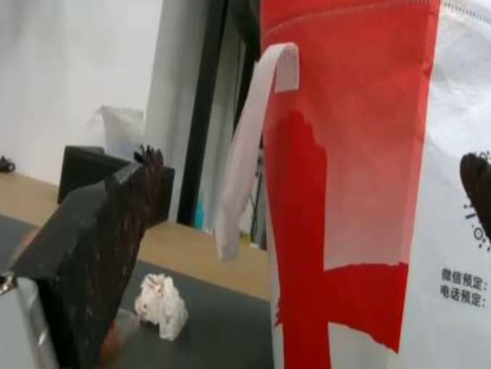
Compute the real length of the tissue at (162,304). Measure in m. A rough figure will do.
~0.07 m
